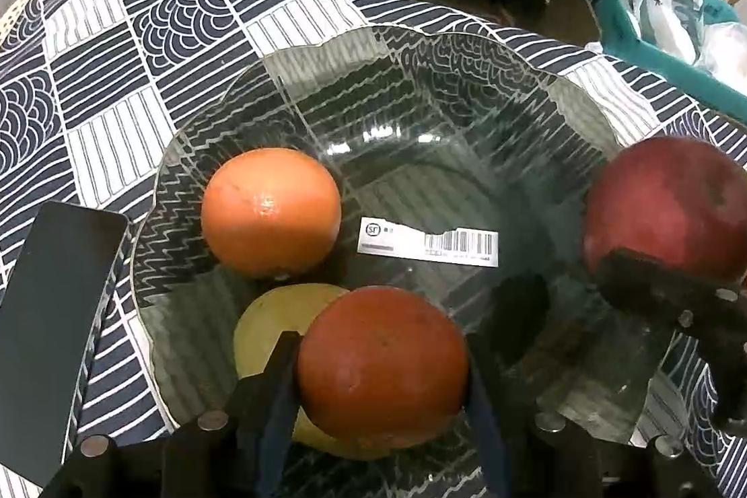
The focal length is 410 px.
### Looking at the large orange @ 383,363, how wide is it?
1. 6.8 cm
2. 4.3 cm
2

### In this image, which is closer: the large orange @ 383,363 or the black phone?
1. the large orange
2. the black phone
1

### How much distance separates the camera from the red apple @ 671,198?
1. 5.2 cm
2. 10.6 cm
2

